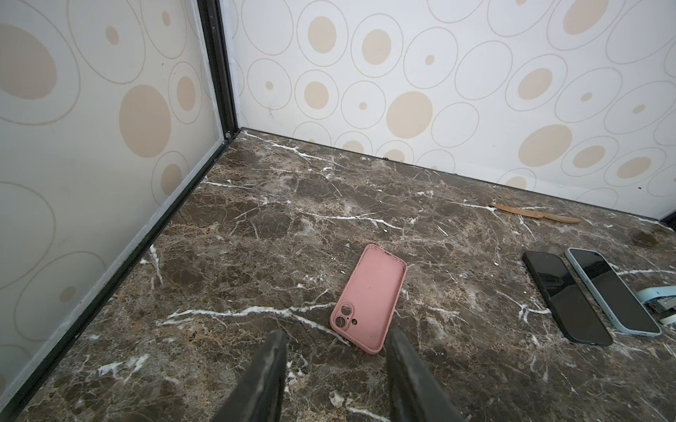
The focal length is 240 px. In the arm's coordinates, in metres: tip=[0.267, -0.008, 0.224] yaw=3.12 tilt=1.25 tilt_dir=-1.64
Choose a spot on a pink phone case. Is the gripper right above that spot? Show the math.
Pink phone case: pixel (367, 302)
Where the gripper would land: (301, 419)
Gap right in the image ≈ 0.083 m
Gap up in the image ≈ 0.122 m
Image right, in the arm's axes = (cos(yaw), sin(yaw)) = (cos(3.12), sin(3.12)) = (-1.000, 0.022)
Image up, in the arm's axes = (-sin(yaw), cos(yaw)) = (-0.022, -1.000)
Move = gap right × image right + gap up × image up = 0.083 × (-1.000, 0.022) + 0.122 × (-0.022, -1.000) = (-0.086, -0.120) m
Goal = tip + move = (0.267, -0.008) + (-0.086, -0.120) = (0.181, -0.128) m
Distance to move = √((-0.086)² + (-0.120)²) = 0.148 m
Lined up (within 0.02 m)? 0.148 ≥ 0.02, so no
